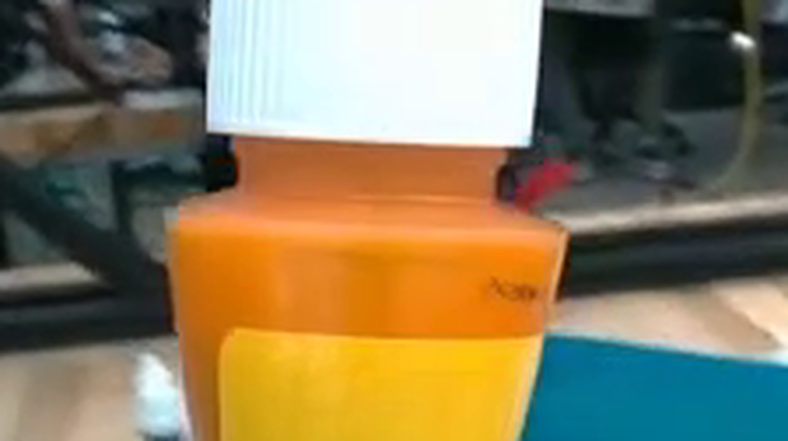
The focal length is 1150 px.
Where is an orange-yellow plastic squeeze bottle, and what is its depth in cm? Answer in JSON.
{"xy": [358, 278], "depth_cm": 8.3}
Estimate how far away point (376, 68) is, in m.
0.083
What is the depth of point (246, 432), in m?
0.090
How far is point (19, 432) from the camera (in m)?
0.559
